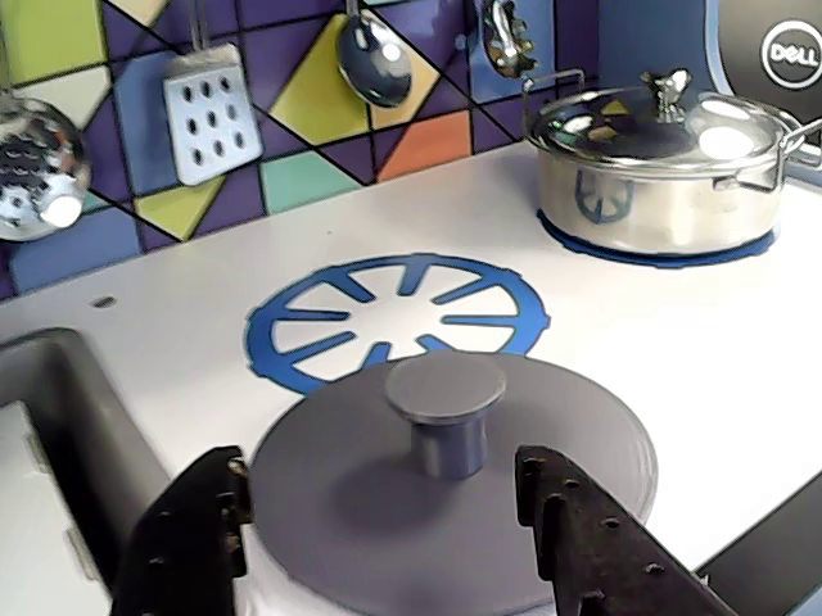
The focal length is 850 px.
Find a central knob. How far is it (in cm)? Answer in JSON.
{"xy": [447, 411], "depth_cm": 17.9}
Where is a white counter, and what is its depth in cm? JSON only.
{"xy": [669, 335], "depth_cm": 25.3}
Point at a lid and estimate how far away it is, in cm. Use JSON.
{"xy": [452, 481], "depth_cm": 19.0}
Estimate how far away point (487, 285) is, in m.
0.293
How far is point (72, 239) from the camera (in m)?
0.340
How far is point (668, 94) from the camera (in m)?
0.308
